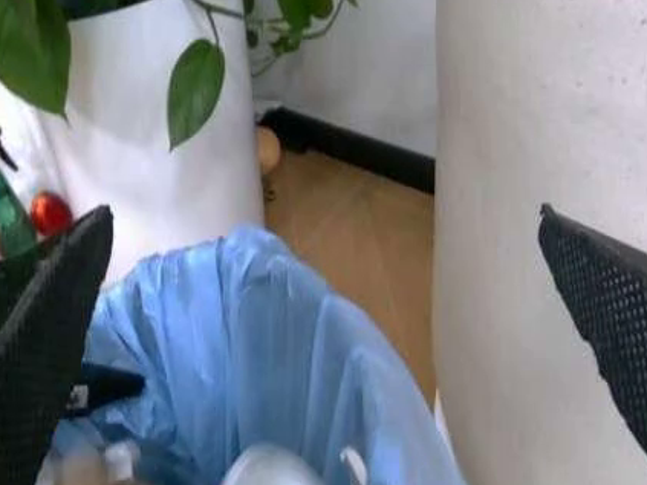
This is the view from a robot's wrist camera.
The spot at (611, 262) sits 9.9 centimetres from the camera.
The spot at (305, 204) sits 102.0 centimetres from the camera.
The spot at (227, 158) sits 77.2 centimetres from the camera.
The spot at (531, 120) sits 26.4 centimetres from the camera.
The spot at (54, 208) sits 95.7 centimetres from the camera.
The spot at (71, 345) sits 9.2 centimetres from the camera.
